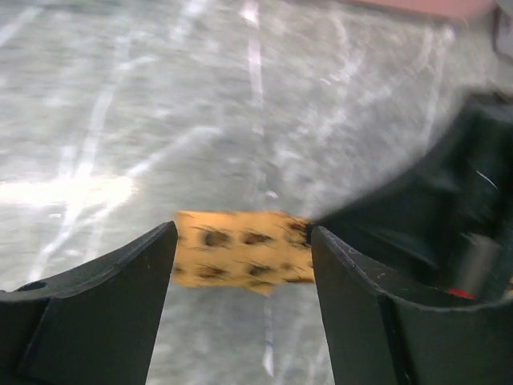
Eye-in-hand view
Question: Give me the depth of the pink tray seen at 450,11.
Answer: Depth: 32.6 centimetres.

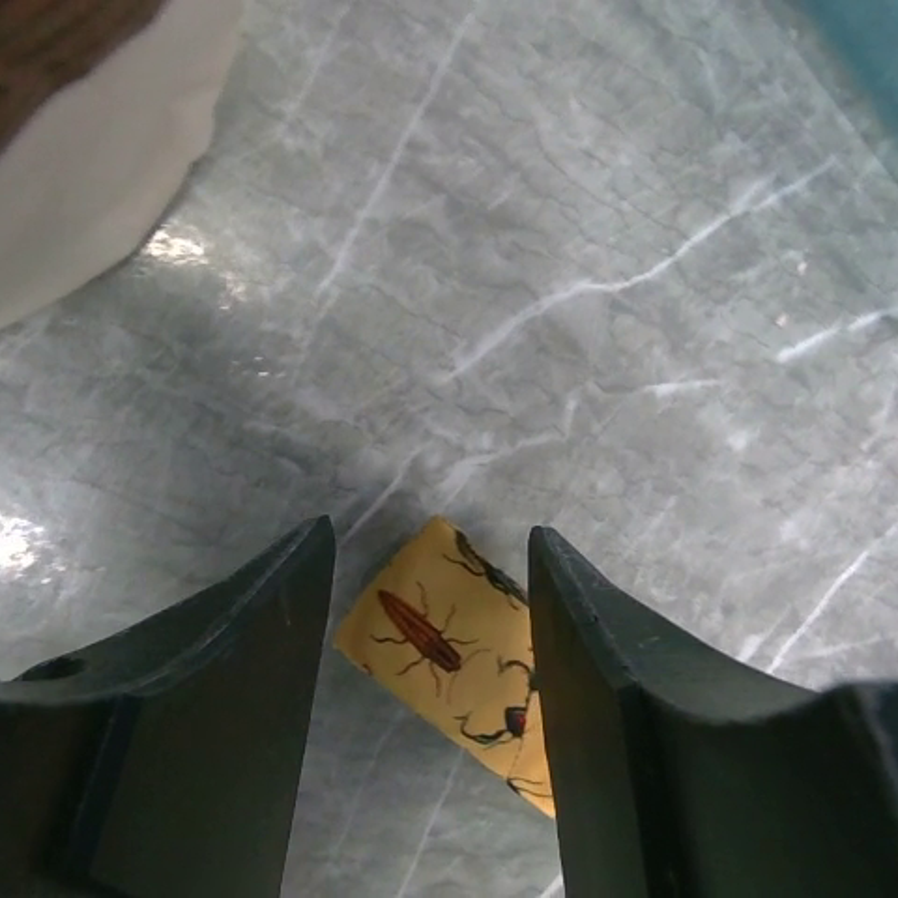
Question: Give me the depth of the cloth seen at 436,627.
Answer: Depth: 15.5 centimetres.

